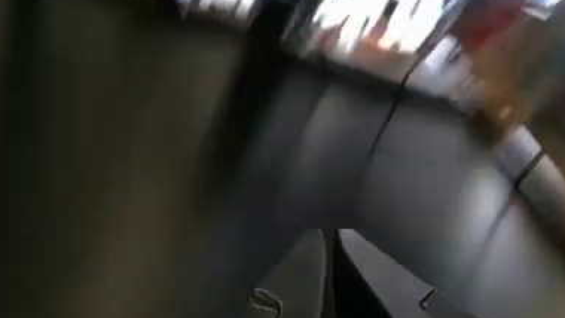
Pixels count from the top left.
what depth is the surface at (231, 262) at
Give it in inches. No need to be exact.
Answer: approx. 14 in
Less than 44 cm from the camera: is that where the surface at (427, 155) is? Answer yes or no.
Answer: no
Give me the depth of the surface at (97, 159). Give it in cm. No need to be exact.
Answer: approx. 42 cm
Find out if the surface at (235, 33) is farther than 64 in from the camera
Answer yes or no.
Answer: no
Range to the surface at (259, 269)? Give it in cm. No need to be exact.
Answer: approx. 36 cm
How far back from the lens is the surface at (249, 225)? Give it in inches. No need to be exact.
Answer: approx. 16 in
